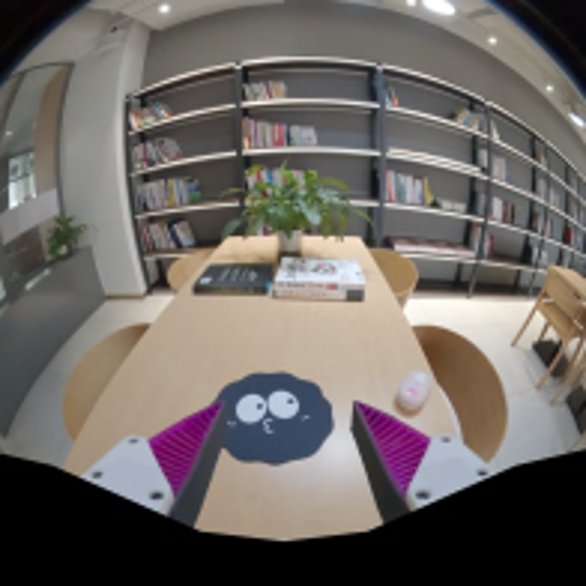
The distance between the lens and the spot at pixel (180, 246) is 233.1 cm.
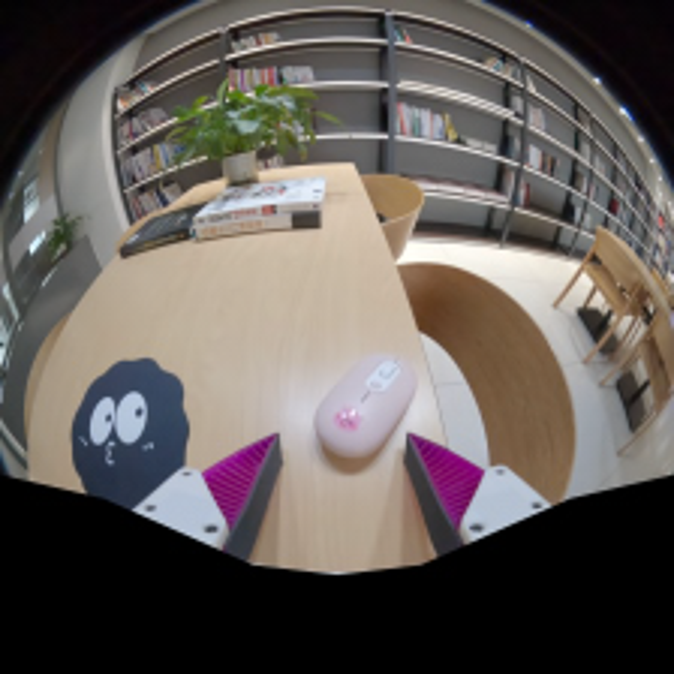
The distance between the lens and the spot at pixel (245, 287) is 34.6 cm.
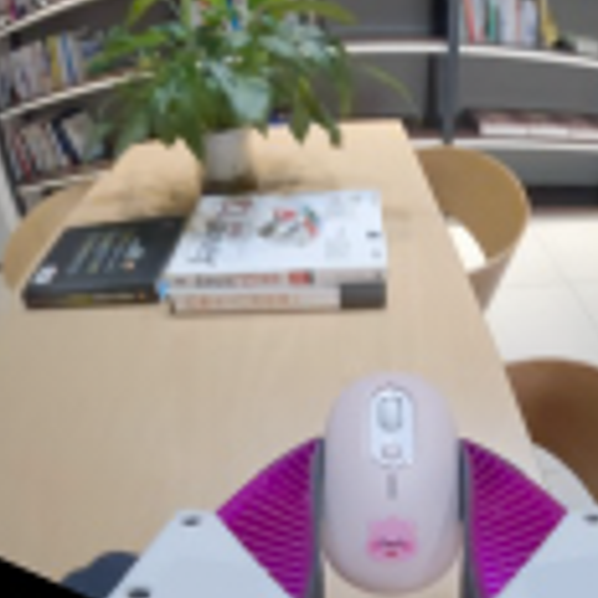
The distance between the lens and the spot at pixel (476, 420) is 39.1 cm.
